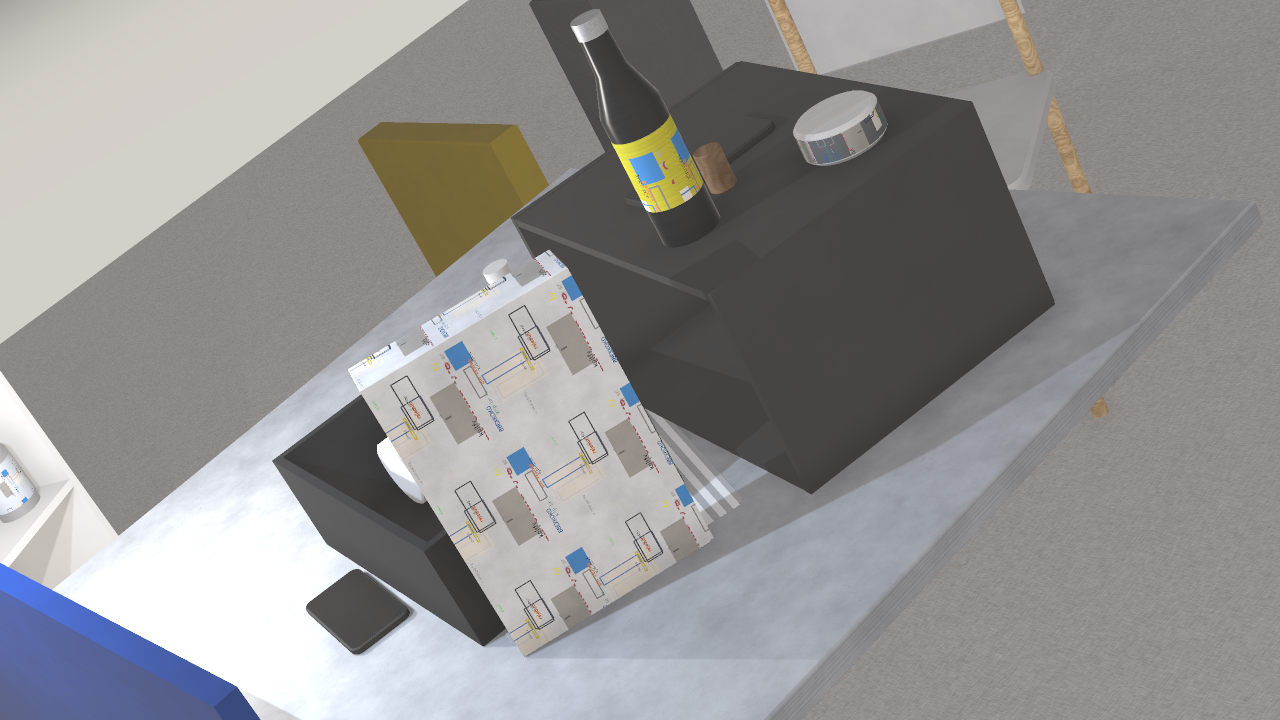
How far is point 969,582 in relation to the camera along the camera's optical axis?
3055mm

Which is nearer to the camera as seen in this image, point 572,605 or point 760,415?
point 572,605

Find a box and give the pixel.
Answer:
(533, 451)

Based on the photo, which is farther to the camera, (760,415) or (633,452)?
(760,415)

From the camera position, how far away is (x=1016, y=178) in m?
3.072

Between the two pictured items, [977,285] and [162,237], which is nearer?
[977,285]

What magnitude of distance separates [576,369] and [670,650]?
26.0cm

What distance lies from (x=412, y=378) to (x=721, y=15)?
426.2 cm

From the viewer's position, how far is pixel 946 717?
111.06 inches

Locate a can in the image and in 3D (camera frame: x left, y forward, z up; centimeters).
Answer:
[840, 128], at (-18.6, 181.7, 21.4)

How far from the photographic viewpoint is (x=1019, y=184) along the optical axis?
306.4cm

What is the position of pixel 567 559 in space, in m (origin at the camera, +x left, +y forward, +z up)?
(0.066, 1.795, -0.182)

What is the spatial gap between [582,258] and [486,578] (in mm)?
480

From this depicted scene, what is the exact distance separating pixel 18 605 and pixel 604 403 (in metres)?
0.525

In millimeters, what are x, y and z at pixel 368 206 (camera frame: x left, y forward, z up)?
(800, 5785, 452)

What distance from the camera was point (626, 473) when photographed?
5.855 feet

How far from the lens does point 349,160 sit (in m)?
6.233

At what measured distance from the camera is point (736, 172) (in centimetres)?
192.7

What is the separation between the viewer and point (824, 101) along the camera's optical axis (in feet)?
6.177
